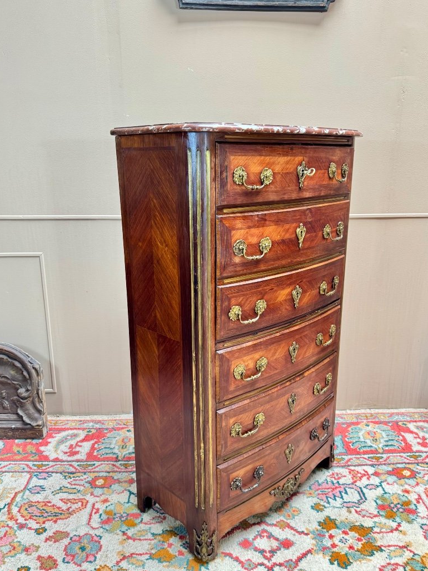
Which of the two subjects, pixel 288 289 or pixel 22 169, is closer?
pixel 288 289

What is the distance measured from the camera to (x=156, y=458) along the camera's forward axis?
1.72 meters

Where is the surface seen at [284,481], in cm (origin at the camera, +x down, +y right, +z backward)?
(79, 29, -179)

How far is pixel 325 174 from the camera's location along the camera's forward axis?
1.63 m

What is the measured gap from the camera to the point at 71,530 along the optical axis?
1757 millimetres

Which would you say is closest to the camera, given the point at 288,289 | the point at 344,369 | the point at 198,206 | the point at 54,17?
the point at 198,206

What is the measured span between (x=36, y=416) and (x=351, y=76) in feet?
7.68

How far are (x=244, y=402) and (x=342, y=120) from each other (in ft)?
4.88

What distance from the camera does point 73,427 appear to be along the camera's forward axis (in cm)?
244

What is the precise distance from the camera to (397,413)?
8.45 ft

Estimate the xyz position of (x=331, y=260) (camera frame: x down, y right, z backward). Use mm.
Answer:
(-100, 472, -1779)

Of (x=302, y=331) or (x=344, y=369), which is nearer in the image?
(x=302, y=331)

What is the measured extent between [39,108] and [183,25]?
78 centimetres

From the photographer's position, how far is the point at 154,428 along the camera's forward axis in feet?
5.55

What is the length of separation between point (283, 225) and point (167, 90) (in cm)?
106

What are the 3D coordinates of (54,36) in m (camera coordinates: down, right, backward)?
(-1.15, -0.73, -2.06)

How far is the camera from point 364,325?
249cm

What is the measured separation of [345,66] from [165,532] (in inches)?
87.5

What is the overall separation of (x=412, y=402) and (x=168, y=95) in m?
2.18

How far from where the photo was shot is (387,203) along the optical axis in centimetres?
232

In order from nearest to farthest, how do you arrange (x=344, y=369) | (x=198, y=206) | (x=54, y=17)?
(x=198, y=206) → (x=54, y=17) → (x=344, y=369)

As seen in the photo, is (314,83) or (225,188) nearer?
(225,188)

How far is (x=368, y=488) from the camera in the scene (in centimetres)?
199
